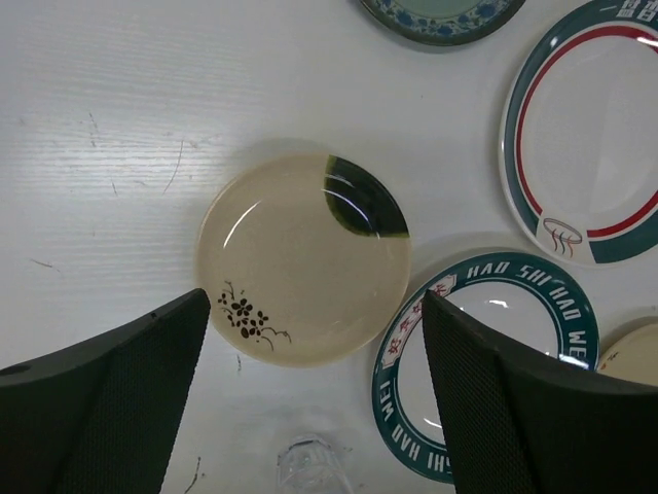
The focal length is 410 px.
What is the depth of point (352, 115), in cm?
27.9
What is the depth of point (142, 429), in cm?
9.7
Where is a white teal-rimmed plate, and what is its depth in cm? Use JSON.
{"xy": [579, 143], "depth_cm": 31.3}
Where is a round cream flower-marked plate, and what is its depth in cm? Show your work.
Pixel: (304, 247)
Endpoints: (272, 161), (338, 359)
Apparent size = sqrt((338 - 272)**2 + (359 - 161)**2) = 209 px
True size ~ 14.9 cm
Depth = focal length * true size / apparent size = 410 * 14.9 / 209 = 29.2 cm
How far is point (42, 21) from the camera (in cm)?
23.3
